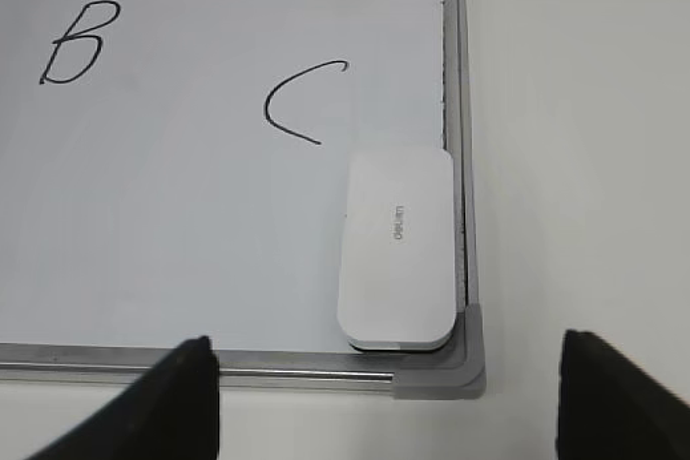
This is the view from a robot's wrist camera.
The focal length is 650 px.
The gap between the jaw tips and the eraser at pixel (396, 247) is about 231 mm.
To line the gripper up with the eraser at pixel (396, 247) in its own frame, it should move 10 mm to the right and 75 mm down.
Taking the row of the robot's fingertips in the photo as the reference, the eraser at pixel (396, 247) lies above it.
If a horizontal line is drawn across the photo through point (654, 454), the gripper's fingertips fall above it.
